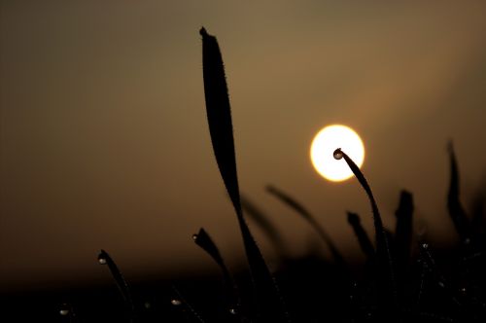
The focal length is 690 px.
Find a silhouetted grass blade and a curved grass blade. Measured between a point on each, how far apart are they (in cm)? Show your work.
Silhouetted grass blade: at (220, 115), depth: about 12.2 cm
Curved grass blade: at (380, 245), depth: about 13.5 cm
Offset in the image plane: about 4.0 cm
Depth offset = 13.5 - 12.2 = 1.3 cm
Distance = sqrt(offset in the image plane^2 + depth offset^2) = sqrt(4.0^2 + 1.3^2) = 4.2 cm
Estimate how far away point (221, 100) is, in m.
0.12
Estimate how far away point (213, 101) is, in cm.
12.0
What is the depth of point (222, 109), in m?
0.12
